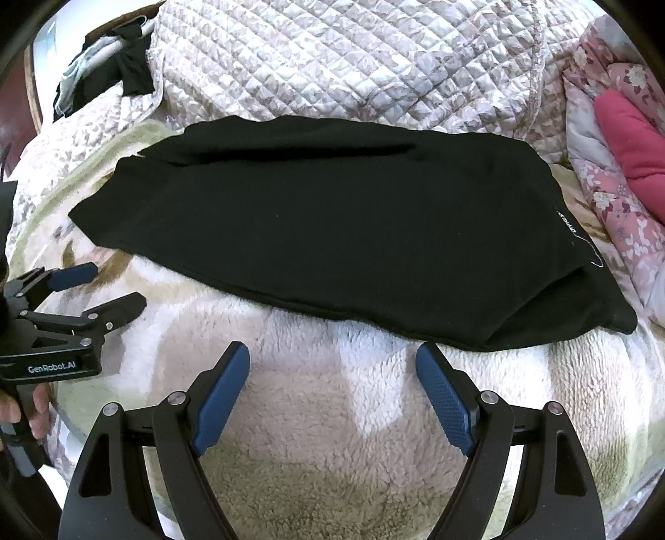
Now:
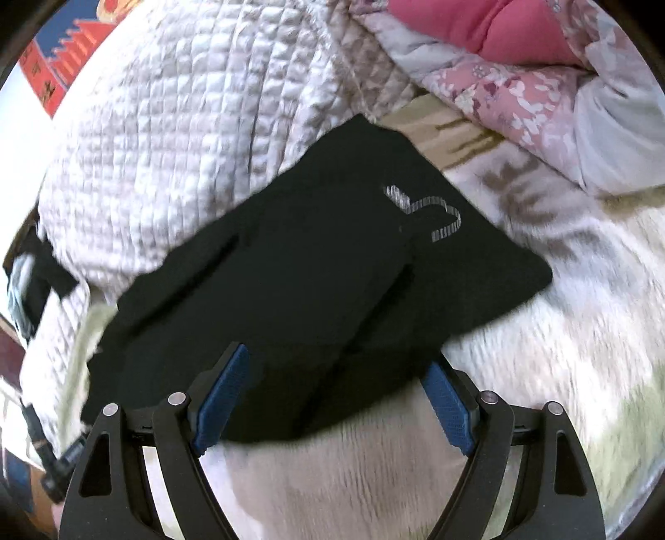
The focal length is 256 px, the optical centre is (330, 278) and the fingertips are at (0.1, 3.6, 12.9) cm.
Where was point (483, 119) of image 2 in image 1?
[608, 220]
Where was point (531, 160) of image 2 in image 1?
[625, 268]
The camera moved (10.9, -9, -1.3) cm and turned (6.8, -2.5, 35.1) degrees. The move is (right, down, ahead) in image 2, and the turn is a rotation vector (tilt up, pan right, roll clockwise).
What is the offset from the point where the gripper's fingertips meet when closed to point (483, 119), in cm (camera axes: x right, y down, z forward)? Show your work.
Same point in image 1: (608, 220)
Lens distortion: too large to triangulate
Estimated depth ≈ 19.1 cm
Right of the camera ≈ 15.8 cm
Down from the camera ≈ -16.4 cm
From the fingertips = (right, down, depth) - fingertips = (15.8, -16.4, 19.1) - (0.1, 3.6, 12.9) = (15.7, -20.0, 6.2) cm
If I closed now, would that point be between the fingertips? no
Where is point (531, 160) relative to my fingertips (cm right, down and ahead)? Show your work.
Same point in image 1: (625, 268)
Lens distortion: too large to triangulate
Estimated depth ≈ 14.8 cm
Right of the camera ≈ 16.9 cm
Down from the camera ≈ -10.0 cm
From the fingertips = (right, down, depth) - fingertips = (16.9, -10.0, 14.8) - (0.1, 3.6, 12.9) = (16.8, -13.6, 1.9) cm
If I closed now, would that point be between the fingertips? no
